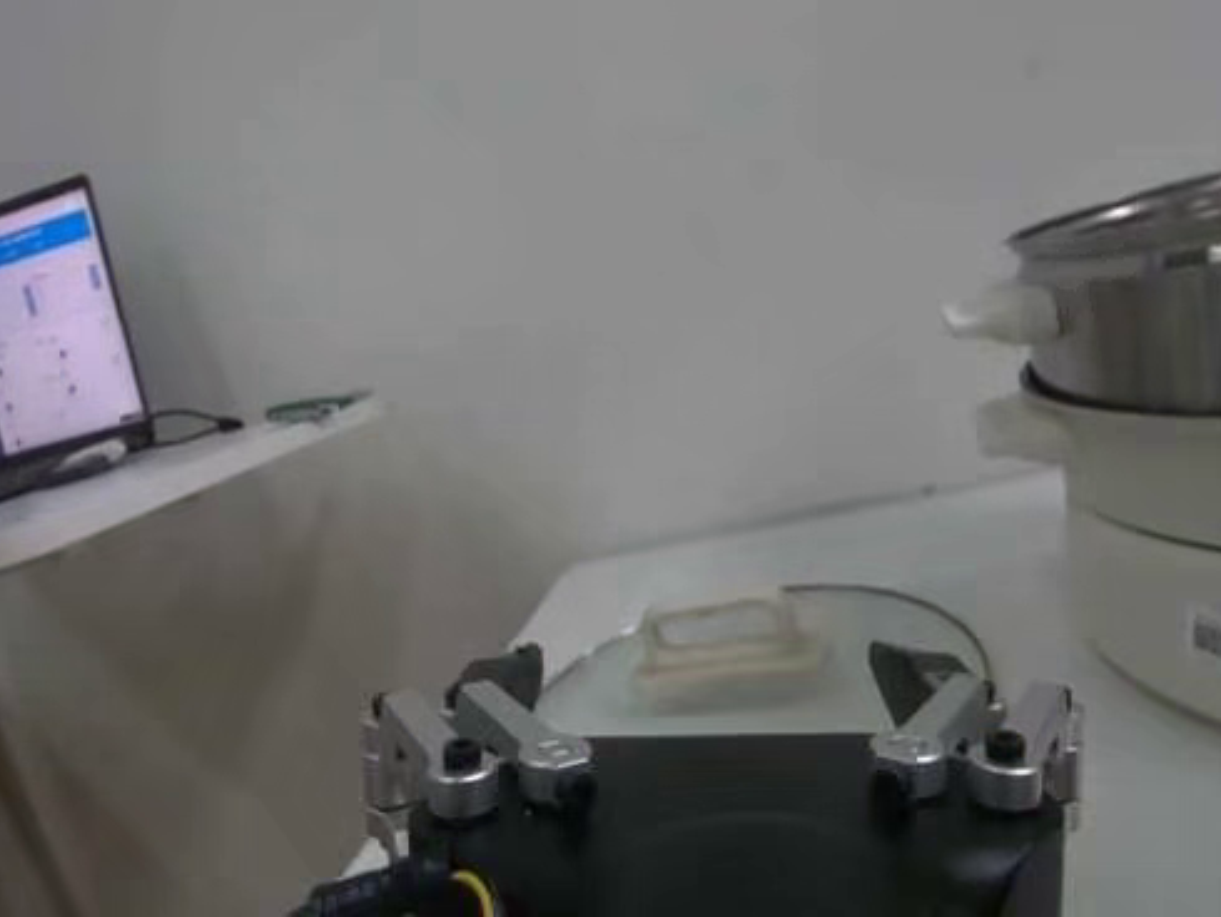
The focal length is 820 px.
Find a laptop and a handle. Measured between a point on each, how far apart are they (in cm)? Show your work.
Laptop: at (1, 382), depth ≈ 77.9 cm
Handle: at (1010, 317), depth ≈ 37.3 cm
Gap across the image ≈ 79.7 cm
Depth gap = 77.9 − 37.3 = 40.6 cm
Total distance = √(gap across the image² + depth gap²) = √(79.7² + 40.6²) = 89.4 cm
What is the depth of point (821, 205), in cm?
68.2
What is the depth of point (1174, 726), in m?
0.363
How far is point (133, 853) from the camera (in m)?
1.037
